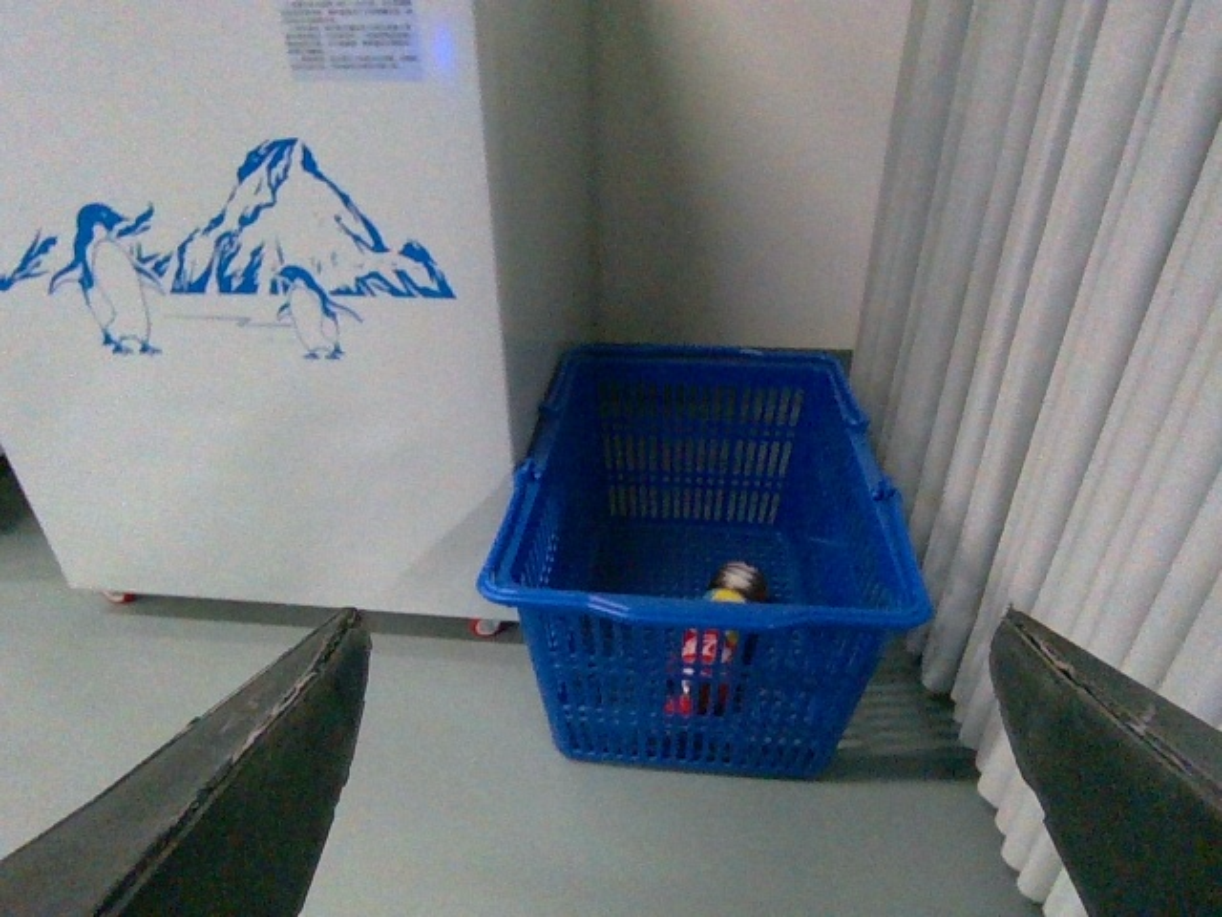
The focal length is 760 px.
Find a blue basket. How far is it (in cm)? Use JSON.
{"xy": [680, 459], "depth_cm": 97.4}
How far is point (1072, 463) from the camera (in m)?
0.529
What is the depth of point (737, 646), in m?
0.612
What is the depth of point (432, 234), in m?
0.596
